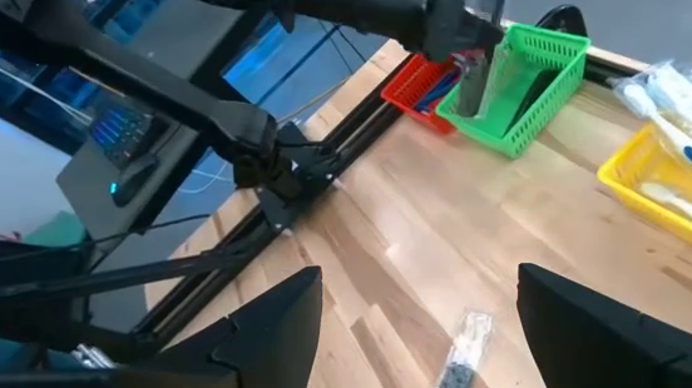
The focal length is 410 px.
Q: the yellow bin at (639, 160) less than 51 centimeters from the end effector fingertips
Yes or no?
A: Yes
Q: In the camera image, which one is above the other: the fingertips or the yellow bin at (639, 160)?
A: The yellow bin at (639, 160)
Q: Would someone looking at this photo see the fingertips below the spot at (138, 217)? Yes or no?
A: Yes
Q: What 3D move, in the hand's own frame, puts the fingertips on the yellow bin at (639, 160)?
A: 21.7 centimeters right, 3.1 centimeters down, 26.1 centimeters forward
